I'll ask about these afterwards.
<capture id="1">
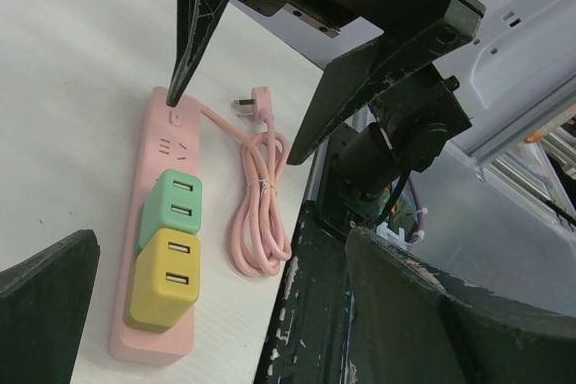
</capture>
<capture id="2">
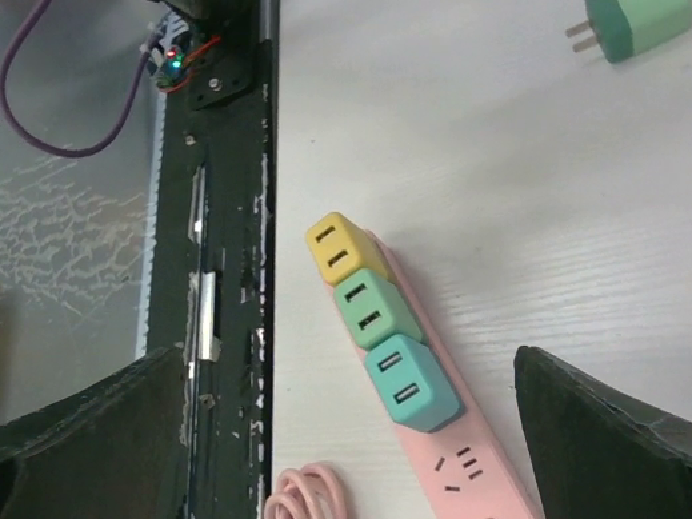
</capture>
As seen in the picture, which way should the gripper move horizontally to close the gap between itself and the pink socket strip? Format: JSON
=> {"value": "right"}
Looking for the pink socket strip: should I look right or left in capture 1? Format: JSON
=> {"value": "left"}
